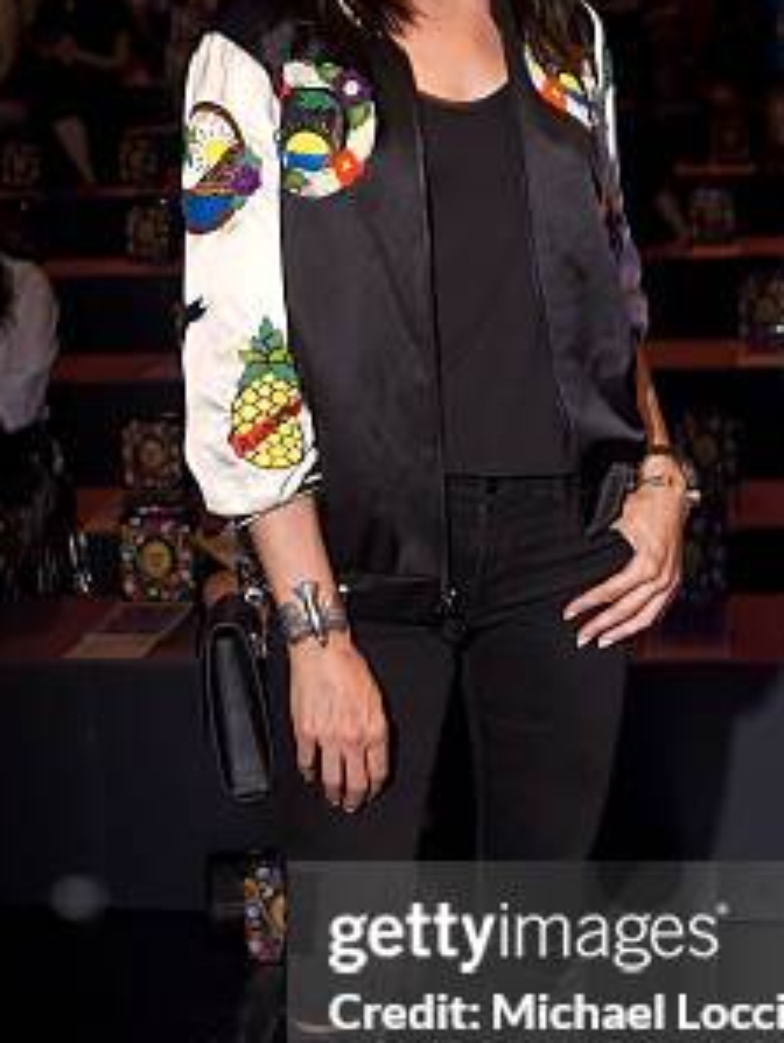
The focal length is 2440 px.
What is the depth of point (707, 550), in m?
3.418
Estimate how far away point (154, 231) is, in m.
5.547
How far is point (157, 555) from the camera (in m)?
3.510
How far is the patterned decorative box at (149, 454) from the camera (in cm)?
395.7
